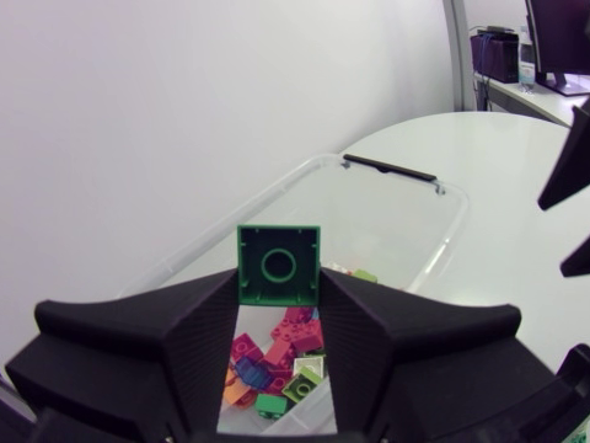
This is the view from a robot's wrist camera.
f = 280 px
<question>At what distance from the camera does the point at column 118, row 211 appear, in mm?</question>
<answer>392</answer>
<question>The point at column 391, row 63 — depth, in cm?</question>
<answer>76.6</answer>
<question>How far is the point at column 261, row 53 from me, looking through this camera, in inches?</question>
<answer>18.7</answer>
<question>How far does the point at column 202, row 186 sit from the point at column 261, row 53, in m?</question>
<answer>0.287</answer>
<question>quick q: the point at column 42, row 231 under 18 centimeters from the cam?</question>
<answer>no</answer>
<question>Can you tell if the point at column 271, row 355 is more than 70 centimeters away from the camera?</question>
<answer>no</answer>
